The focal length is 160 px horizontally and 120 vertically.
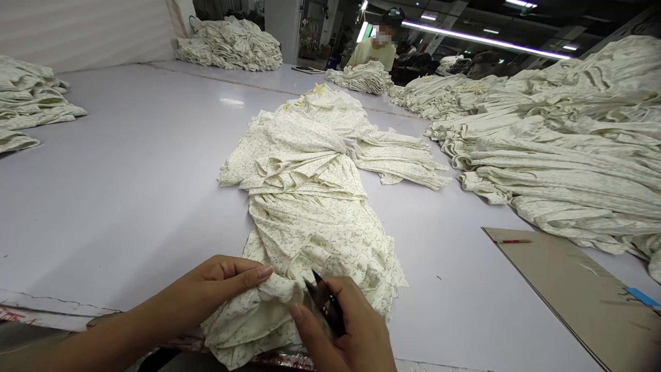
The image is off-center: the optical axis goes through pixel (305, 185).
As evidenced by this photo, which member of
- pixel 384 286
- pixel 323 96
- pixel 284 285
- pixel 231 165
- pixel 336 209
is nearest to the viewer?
pixel 284 285

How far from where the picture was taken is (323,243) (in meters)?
0.213

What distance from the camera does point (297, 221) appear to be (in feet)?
0.767

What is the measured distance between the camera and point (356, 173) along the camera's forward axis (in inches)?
14.64

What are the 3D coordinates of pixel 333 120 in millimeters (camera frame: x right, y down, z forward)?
(71, -221, 413)

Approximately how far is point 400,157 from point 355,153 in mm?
131

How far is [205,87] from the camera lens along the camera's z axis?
131.0cm

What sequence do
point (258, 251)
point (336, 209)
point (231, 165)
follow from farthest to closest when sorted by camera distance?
point (231, 165), point (336, 209), point (258, 251)

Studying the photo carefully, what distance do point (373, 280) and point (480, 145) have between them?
2.380ft

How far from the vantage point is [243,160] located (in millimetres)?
331

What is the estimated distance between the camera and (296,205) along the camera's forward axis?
275 mm

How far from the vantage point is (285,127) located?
32.6 cm

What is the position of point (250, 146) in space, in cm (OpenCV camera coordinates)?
(-11.6, -11.0, 34.0)

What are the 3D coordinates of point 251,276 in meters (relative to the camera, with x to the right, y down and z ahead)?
(-0.053, 0.116, 0.155)

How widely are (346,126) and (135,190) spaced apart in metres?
0.522

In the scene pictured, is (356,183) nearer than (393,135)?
Yes

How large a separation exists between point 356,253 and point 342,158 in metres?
0.272

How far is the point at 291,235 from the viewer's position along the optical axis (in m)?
0.219

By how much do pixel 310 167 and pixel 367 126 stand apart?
29.2 cm

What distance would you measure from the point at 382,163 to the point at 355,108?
8.55 inches

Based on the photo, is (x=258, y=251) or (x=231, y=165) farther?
(x=231, y=165)

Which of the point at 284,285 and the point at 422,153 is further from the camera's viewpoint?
the point at 422,153

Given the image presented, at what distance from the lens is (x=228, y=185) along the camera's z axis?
13.97 inches
